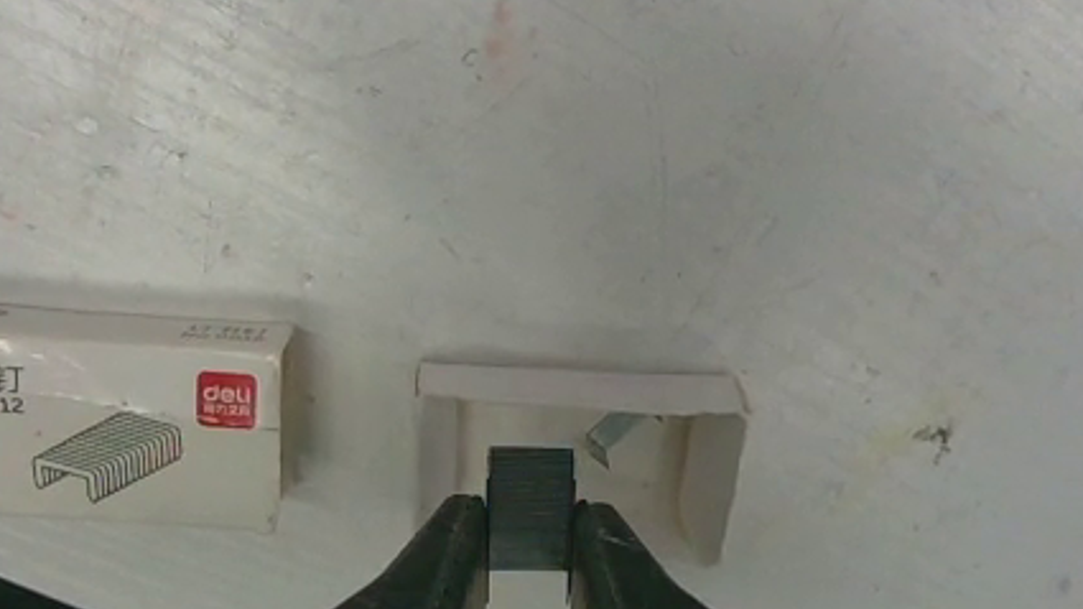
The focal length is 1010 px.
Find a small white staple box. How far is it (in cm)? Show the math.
Location: (126, 419)
Edge pixels: (91, 516), (104, 315)
Size in the image = √((104 - 91)² + (516 - 315)²) = 201 px
Real size ≈ 3.1 cm
Distance = focal length · real size / size in the image = 1010 · 3.1 / 201 = 15.6 cm
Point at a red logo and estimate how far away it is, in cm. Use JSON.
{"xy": [228, 396], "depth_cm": 14.7}
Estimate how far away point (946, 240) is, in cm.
15.9
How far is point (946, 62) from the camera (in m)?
0.146
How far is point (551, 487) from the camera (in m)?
0.141
